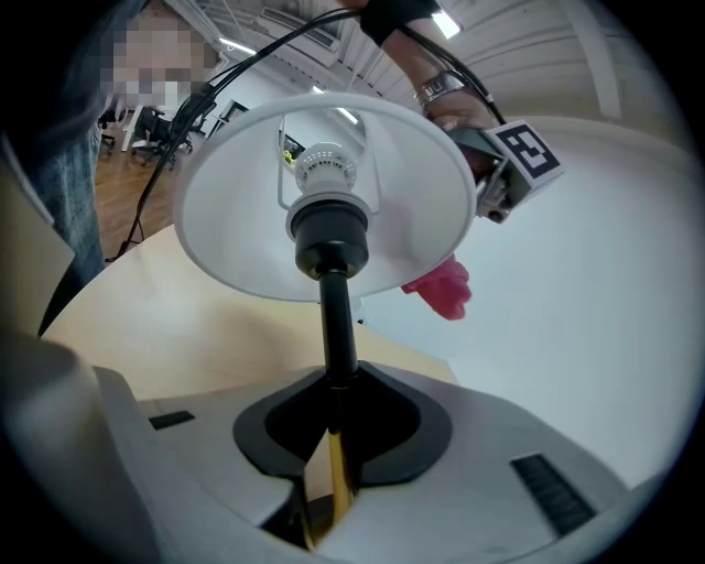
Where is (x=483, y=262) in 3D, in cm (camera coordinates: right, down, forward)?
(72.7, -8.8, 75.0)

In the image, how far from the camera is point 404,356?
0.431m

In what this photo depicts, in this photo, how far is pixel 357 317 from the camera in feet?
4.315

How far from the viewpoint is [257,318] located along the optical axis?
0.684ft

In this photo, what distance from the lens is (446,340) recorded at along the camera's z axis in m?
0.725

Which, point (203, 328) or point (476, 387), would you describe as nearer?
point (203, 328)

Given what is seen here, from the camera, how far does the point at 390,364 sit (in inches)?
13.90

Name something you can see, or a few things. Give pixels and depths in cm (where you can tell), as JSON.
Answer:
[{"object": "cloth", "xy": [441, 290], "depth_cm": 13.7}, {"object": "open shade", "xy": [386, 219]}]

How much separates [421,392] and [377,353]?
31.4 cm

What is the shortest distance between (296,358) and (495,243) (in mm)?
1064

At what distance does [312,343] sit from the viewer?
0.817 ft

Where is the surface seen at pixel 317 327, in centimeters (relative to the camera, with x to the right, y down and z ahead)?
(-5.4, 8.6, 28.4)

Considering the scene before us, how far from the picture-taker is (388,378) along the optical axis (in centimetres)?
7.8

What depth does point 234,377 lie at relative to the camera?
13.4cm

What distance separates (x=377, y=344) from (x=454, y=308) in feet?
0.924

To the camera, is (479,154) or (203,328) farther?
(203,328)

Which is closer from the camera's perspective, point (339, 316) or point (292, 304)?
point (339, 316)

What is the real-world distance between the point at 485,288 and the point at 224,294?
984 millimetres
